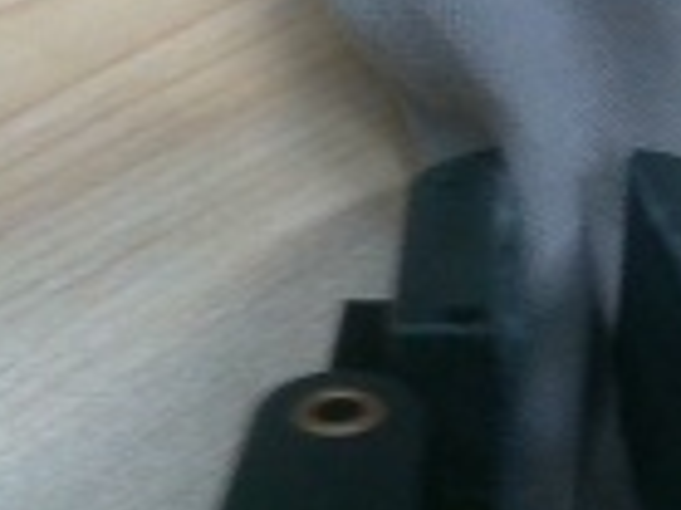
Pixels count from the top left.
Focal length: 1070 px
| point (x=654, y=61) distance from viewpoint | 10.0cm |
| point (x=423, y=2) distance from viewpoint | 9.9cm |
| point (x=75, y=458) distance from viewpoint | 10.8cm |
